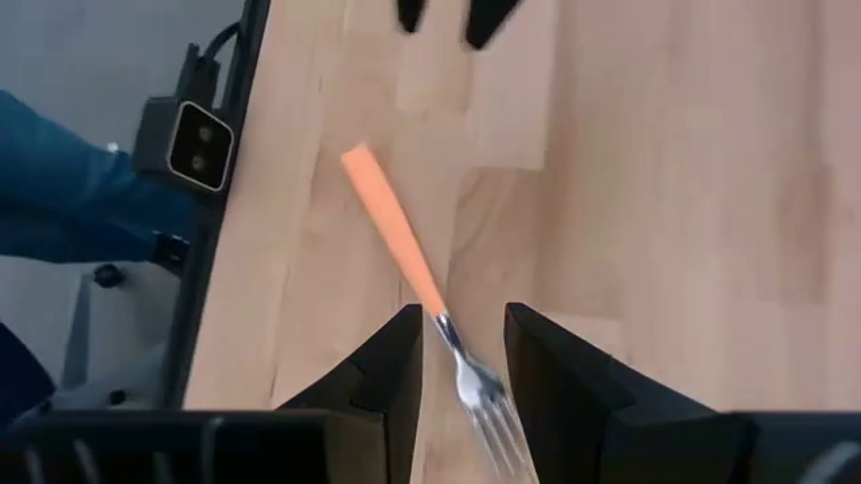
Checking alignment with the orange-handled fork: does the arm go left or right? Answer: right
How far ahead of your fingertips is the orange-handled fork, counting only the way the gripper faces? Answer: ~0.087 meters
